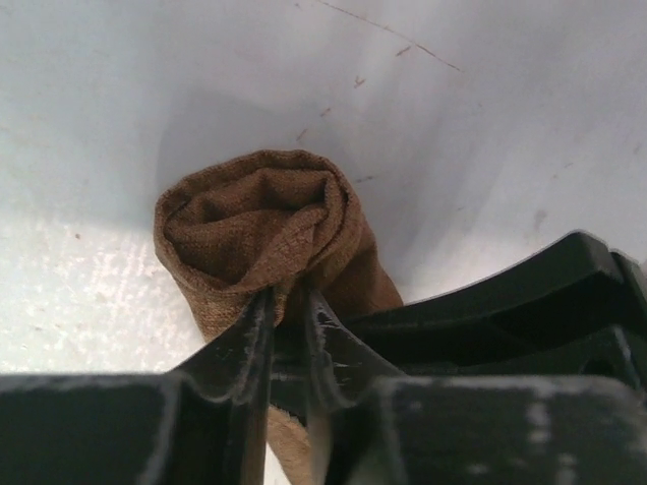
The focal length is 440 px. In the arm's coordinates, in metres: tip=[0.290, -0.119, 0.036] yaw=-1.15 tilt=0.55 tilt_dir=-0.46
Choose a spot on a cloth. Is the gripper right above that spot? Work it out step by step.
Cloth: at (261, 226)
Where the gripper would land: (289, 296)
Offset right in the picture ≈ -0.006 m
Offset up in the picture ≈ 0.026 m
Picture right, in the arm's axes = (cos(yaw), sin(yaw)) = (cos(-1.15), sin(-1.15)) = (0.408, -0.913)
Picture up, in the arm's axes = (-sin(yaw), cos(yaw)) = (0.913, 0.408)
Move = offset right * picture right + offset up * picture up = -0.006 * (0.408, -0.913) + 0.026 * (0.913, 0.408) = (0.021, 0.016) m
Goal = tip + move = (0.290, -0.119) + (0.021, 0.016) = (0.311, -0.103) m
Distance to move = sqrt(0.021^2 + 0.016^2) = 0.026 m
Lined up (within 0.02 m)? 0.026 >= 0.02, so no
